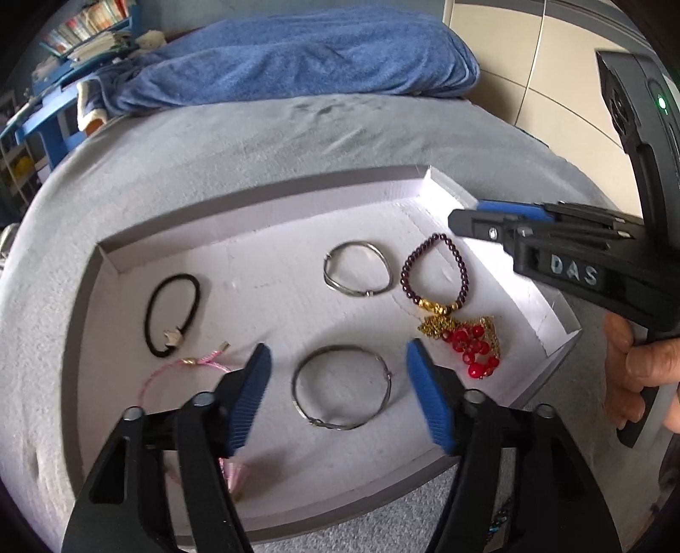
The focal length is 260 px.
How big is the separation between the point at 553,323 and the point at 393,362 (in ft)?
0.381

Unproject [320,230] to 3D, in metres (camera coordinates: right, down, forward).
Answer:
(-0.015, -0.038, 0.194)

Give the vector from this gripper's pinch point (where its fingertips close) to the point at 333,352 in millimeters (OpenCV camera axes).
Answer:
(-3, 3, 6)

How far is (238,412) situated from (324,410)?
5.5 cm

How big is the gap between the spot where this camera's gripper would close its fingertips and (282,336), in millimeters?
33

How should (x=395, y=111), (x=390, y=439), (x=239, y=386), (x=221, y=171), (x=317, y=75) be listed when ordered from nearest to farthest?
(x=239, y=386)
(x=390, y=439)
(x=221, y=171)
(x=395, y=111)
(x=317, y=75)

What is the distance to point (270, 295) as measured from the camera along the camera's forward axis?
0.513 feet

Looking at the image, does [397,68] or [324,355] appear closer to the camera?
[324,355]

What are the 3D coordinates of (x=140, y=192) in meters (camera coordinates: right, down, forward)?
(-0.243, -0.108, 0.238)

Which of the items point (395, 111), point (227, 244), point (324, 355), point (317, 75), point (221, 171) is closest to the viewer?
point (324, 355)

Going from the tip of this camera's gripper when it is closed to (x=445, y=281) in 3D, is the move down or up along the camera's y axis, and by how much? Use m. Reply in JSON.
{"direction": "up", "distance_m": 0.034}

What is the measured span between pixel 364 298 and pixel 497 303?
3.85 inches

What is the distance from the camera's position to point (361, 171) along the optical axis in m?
0.194

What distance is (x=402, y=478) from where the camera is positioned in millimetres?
89

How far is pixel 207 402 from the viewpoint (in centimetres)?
6.9

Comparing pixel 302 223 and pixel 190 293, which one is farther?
pixel 302 223

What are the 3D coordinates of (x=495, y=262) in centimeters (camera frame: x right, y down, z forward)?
(11.9, -1.4, 17.6)

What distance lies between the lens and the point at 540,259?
0.071m

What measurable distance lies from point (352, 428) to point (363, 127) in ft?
1.382

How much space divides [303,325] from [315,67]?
0.789 metres

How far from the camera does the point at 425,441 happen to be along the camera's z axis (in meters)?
0.107

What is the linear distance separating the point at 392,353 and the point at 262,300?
82 mm

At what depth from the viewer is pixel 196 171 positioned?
265 millimetres

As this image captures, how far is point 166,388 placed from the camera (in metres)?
0.112

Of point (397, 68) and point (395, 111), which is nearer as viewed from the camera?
point (395, 111)

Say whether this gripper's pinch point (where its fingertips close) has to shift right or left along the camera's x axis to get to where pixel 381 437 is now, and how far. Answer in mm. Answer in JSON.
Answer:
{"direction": "right", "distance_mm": 20}

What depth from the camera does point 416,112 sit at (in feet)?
1.645
